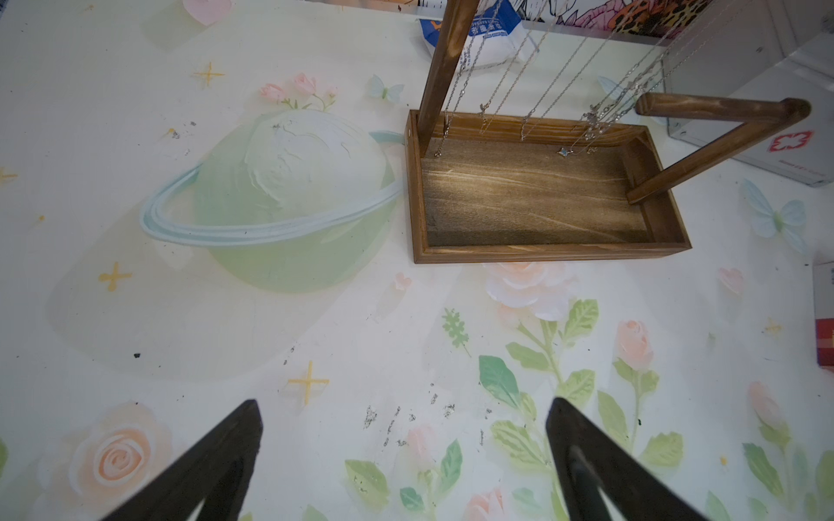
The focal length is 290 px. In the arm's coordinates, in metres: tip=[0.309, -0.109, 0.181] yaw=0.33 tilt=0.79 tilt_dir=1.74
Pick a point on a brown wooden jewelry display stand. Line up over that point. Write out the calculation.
Brown wooden jewelry display stand: pixel (505, 201)
Going straight down, the gripper lands at: (377, 375)
Error right in the image ≈ 0.142 m
Error up in the image ≈ 0.172 m
Image right, in the arm's axes = (cos(yaw), sin(yaw)) = (cos(0.33), sin(0.33)) = (0.946, 0.324)
Image up, in the arm's axes = (-sin(yaw), cos(yaw)) = (-0.324, 0.946)
Move = error right × image right + error up × image up = 0.142 × (0.946, 0.324) + 0.172 × (-0.324, 0.946) = (0.079, 0.209) m
Target = tip + move = (0.309, -0.109) + (0.079, 0.209) = (0.388, 0.100) m
Distance to move = √(0.079² + 0.209²) = 0.223 m
Lined up already (within 0.02 m)? 0.223 ≥ 0.02, so no
